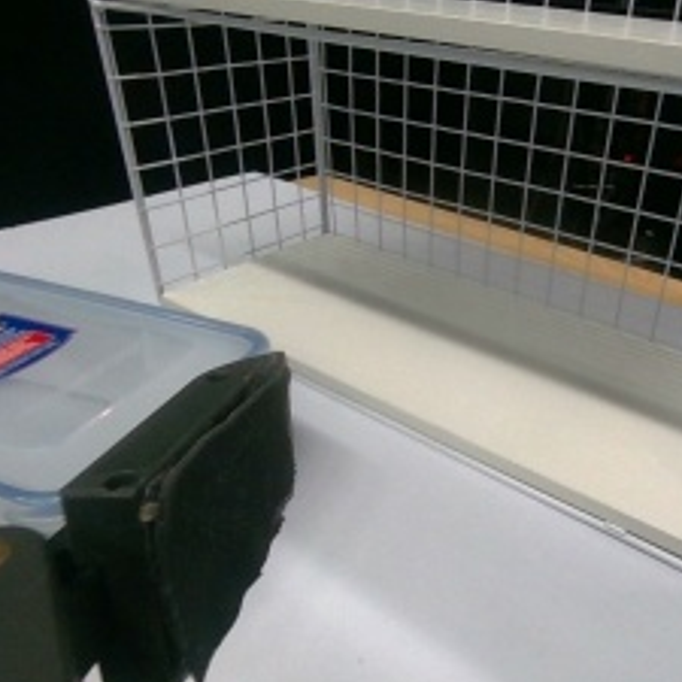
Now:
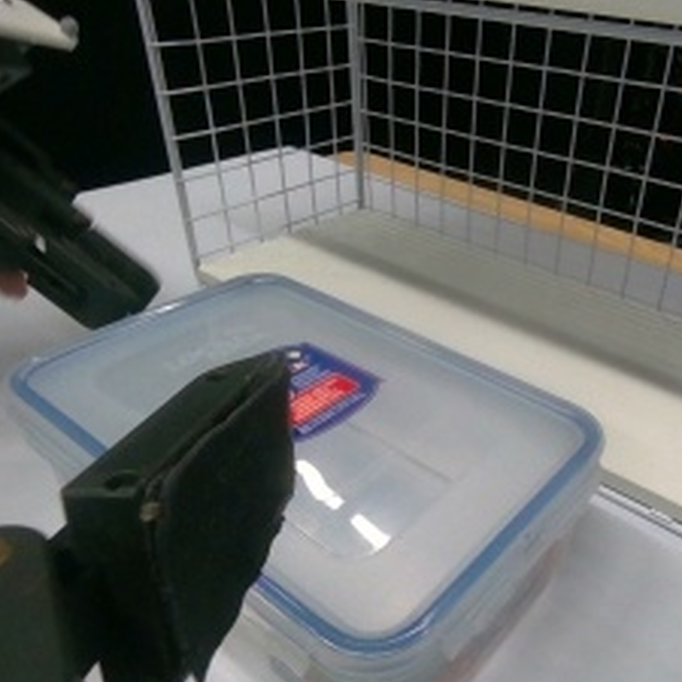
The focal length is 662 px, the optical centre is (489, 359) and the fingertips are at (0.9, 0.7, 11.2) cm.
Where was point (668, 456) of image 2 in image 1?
[620, 469]
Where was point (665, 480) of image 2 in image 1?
[617, 493]
